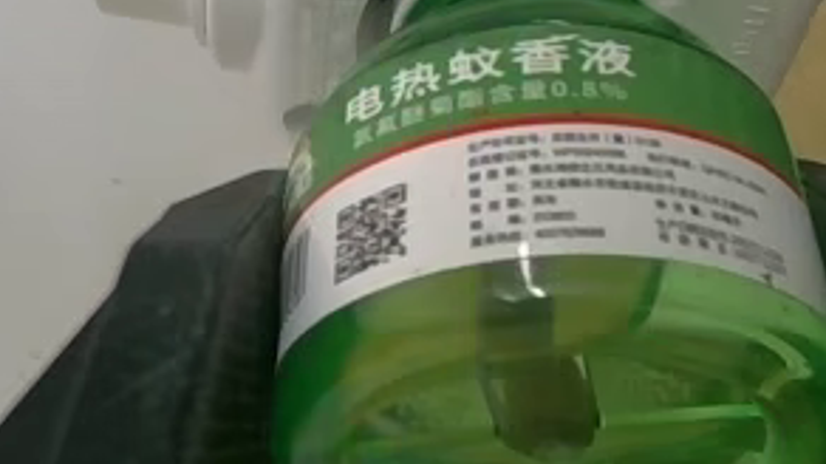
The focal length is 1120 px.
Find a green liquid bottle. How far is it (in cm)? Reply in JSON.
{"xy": [564, 340], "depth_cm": 6.8}
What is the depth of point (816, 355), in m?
0.071
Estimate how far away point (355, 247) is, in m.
0.073
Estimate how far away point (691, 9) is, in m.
0.108
